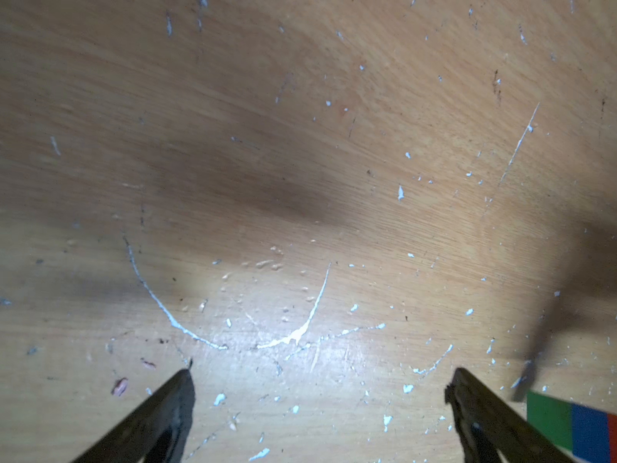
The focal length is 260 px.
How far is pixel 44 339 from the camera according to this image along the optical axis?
0.114 m

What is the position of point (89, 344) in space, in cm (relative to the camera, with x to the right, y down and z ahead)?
(-9.9, 4.8, 12.0)

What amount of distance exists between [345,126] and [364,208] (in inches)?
1.71

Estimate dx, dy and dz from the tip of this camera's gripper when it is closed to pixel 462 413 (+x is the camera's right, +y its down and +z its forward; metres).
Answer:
(0.048, 0.005, -0.010)

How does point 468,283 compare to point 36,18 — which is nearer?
point 36,18

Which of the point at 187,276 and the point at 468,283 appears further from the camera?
the point at 468,283

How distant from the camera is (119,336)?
12.3 centimetres

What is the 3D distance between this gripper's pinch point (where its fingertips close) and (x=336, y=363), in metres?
0.075

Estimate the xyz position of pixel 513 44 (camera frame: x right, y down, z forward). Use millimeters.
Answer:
(132, -112, 164)

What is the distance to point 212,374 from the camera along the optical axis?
0.459 ft

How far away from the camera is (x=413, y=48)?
0.143 meters

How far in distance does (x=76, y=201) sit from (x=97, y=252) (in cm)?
2.1

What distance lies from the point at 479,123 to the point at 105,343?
0.238 metres

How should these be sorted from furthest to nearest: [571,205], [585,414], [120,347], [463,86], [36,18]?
[571,205]
[585,414]
[463,86]
[120,347]
[36,18]

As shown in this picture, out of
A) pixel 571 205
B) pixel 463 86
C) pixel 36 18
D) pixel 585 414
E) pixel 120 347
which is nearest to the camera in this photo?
pixel 36 18

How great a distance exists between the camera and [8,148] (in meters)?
0.101

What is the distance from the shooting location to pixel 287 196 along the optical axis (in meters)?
0.136

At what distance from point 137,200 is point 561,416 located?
1.051ft

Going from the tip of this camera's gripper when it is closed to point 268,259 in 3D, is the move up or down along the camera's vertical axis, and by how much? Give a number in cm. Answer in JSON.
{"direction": "up", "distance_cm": 3.8}

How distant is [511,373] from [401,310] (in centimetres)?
14.4

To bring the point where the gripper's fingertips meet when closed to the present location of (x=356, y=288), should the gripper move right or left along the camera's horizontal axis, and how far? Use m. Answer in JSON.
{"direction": "right", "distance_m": 0.027}

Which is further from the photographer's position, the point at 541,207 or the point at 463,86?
the point at 541,207

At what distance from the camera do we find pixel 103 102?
107mm

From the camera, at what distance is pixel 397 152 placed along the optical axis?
15.1 centimetres

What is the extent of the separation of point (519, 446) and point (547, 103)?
0.217 meters

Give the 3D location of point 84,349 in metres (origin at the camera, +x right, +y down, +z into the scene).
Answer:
(-0.101, 0.050, 0.120)

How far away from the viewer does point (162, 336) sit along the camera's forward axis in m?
0.129
